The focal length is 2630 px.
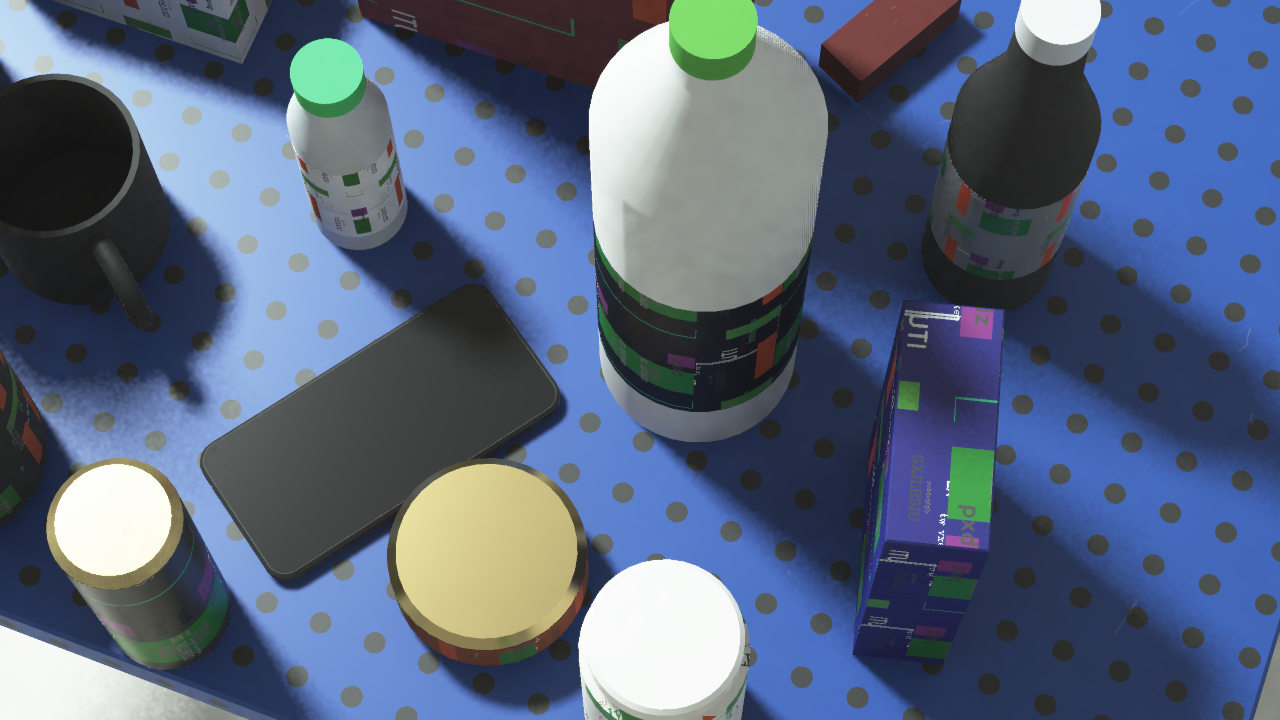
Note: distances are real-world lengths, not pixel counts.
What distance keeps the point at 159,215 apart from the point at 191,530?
0.655 ft

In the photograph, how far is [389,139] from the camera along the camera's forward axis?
1131 millimetres

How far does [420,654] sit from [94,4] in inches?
13.73

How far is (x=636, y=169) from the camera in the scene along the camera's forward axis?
0.945 m

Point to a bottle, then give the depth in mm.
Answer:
[345, 147], 1108 mm

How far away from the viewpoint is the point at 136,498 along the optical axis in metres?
1.019

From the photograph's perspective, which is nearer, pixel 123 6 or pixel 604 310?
pixel 604 310

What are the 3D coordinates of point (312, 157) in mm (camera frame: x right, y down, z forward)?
(-139, -86, 1115)

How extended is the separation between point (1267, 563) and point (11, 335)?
0.567 m

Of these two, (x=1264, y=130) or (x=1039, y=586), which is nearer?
(x=1039, y=586)

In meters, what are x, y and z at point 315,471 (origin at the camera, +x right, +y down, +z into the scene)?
(-0.142, 0.049, 1.155)

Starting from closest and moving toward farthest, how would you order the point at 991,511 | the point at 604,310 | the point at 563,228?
the point at 991,511
the point at 604,310
the point at 563,228

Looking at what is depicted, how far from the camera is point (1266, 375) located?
1.179 m

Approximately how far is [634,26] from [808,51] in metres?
0.114

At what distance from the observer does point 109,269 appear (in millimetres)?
1126

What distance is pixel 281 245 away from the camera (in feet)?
3.946

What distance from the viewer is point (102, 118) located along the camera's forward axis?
3.861 ft

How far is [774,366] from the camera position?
1116 mm

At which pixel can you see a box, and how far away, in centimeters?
[929, 481], 98.4 centimeters
